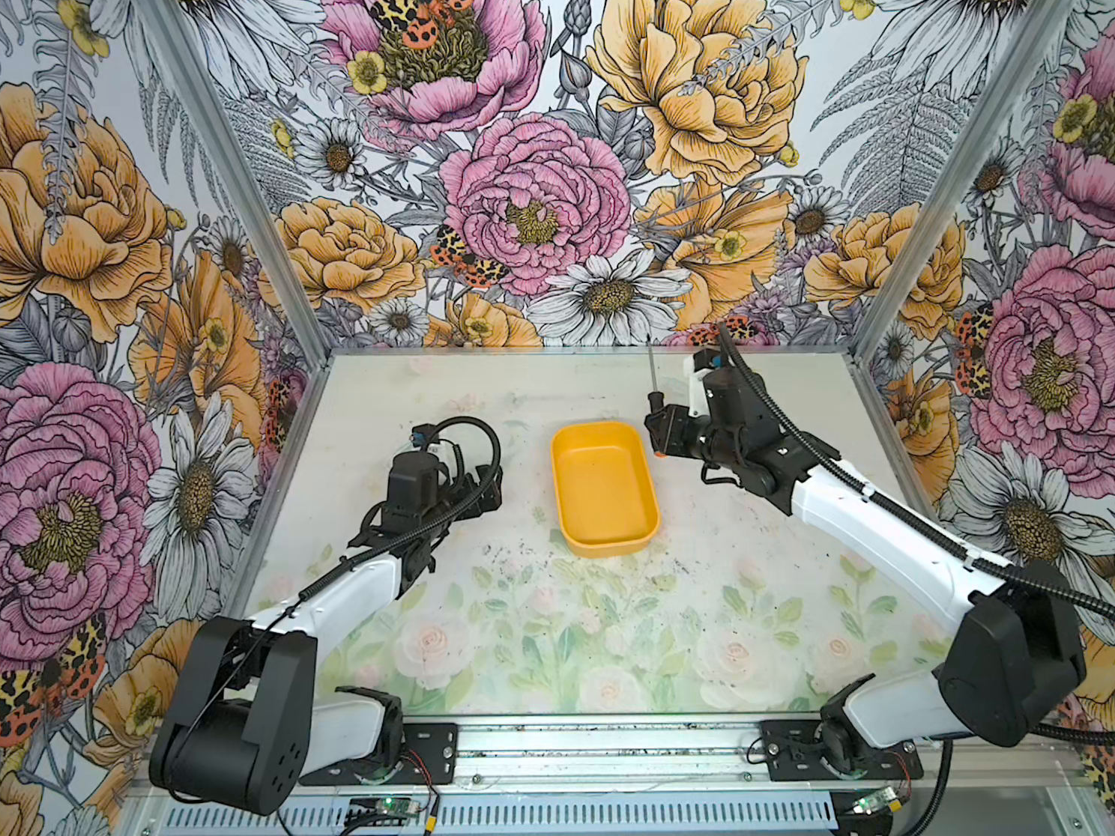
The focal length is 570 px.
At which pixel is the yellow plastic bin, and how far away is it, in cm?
(605, 492), 99.7 cm
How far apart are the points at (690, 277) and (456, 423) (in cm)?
60.8
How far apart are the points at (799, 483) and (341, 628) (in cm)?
46.3
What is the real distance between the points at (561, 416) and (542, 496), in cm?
18.4
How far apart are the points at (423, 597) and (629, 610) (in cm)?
32.3
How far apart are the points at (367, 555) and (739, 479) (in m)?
0.413
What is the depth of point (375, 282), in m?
1.144
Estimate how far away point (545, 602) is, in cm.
89.5
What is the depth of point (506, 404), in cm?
115.2
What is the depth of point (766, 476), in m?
0.596
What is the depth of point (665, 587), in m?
0.905
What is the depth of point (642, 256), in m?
1.099
